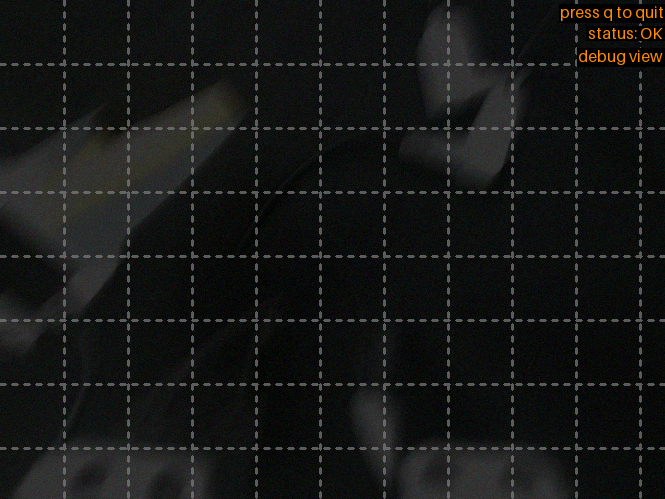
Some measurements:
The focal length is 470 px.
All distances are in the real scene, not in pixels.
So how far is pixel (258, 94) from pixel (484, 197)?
15.3 cm
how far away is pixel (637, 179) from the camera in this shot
28.5 cm
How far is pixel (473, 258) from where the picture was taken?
28.2 cm
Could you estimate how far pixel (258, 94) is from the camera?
29.4 cm
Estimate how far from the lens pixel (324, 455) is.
27.2 cm
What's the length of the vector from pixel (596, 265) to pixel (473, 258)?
7.2 cm
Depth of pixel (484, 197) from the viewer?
28.6 cm
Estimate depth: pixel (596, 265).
28.0 cm
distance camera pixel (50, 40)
30.2 cm
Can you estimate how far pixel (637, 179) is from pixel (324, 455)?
24.7 cm
